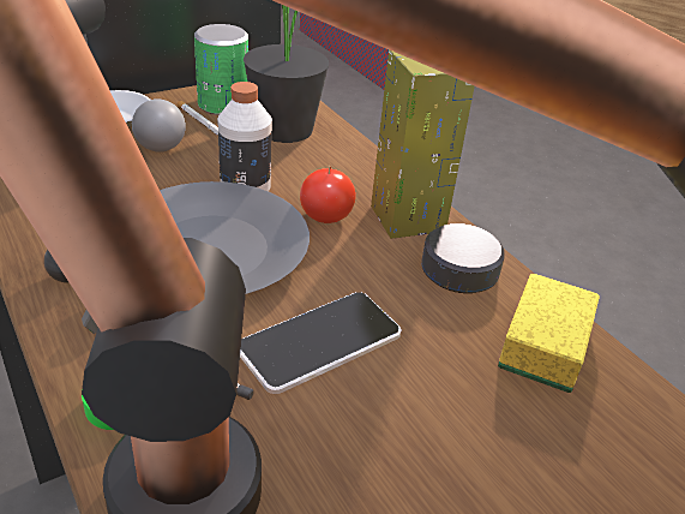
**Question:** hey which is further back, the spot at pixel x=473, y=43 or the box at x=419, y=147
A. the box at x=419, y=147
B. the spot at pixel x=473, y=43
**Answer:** A

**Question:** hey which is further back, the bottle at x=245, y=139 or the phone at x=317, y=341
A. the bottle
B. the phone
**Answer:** A

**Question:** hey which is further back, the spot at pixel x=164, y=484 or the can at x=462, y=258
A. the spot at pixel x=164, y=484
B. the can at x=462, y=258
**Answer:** B

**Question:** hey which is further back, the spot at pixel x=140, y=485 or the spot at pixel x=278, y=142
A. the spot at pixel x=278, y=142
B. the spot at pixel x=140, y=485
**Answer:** A

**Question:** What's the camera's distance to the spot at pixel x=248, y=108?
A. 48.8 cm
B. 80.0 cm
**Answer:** B

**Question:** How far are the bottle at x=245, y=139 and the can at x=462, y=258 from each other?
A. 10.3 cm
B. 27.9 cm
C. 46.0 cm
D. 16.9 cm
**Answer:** B

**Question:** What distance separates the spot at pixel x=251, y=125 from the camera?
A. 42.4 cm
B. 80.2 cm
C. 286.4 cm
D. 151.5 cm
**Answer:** B

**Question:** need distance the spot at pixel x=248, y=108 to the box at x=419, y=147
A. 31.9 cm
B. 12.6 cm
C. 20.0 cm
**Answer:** C

